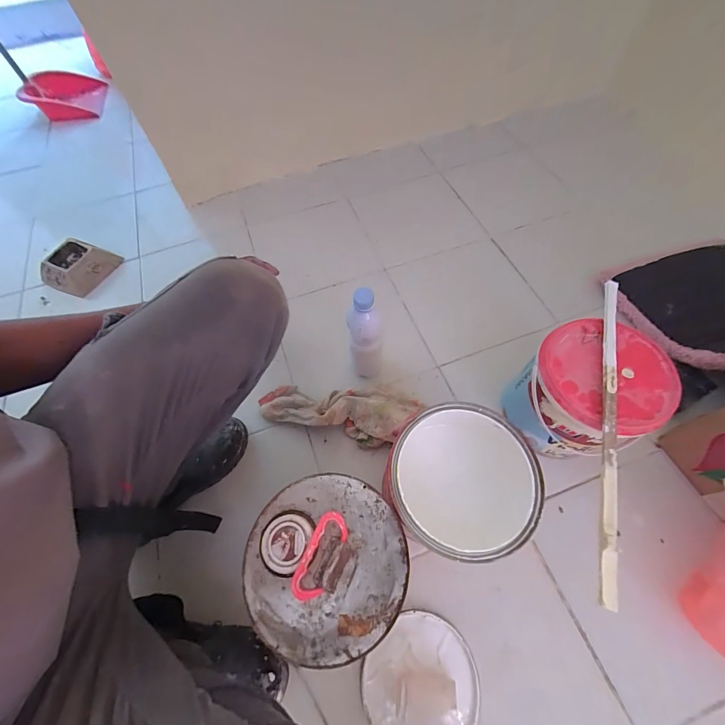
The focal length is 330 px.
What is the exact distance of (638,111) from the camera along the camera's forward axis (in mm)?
1061

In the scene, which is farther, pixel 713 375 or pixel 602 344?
pixel 713 375

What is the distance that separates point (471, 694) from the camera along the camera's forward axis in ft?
1.51

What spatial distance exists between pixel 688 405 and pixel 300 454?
2.496ft

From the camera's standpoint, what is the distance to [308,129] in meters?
0.61

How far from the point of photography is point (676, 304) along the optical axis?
0.71m

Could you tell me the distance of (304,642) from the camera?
0.32 metres

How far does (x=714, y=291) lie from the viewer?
70.1 cm

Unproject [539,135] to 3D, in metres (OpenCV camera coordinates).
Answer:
(0.585, -0.752, 1.089)

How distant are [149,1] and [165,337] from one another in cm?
53.9

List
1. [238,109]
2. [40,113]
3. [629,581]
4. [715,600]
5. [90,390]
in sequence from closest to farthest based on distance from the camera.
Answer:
[90,390]
[715,600]
[629,581]
[238,109]
[40,113]

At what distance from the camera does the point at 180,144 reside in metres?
0.80

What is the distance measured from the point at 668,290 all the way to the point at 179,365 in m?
0.96

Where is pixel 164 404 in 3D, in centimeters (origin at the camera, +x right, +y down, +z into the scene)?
(-20.1, 4.3, 33.4)

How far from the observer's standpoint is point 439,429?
0.50m

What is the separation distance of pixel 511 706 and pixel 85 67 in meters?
2.90

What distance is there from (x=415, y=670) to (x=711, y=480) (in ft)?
1.82

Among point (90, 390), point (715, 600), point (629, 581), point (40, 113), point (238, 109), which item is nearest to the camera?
point (90, 390)

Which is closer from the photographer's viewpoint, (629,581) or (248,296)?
(248,296)

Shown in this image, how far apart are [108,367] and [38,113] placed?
1.70 meters

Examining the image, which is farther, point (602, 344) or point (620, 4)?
point (620, 4)

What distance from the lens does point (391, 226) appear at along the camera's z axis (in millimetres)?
1035

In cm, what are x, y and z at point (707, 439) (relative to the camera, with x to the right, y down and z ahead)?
(54.1, 12.0, 51.5)
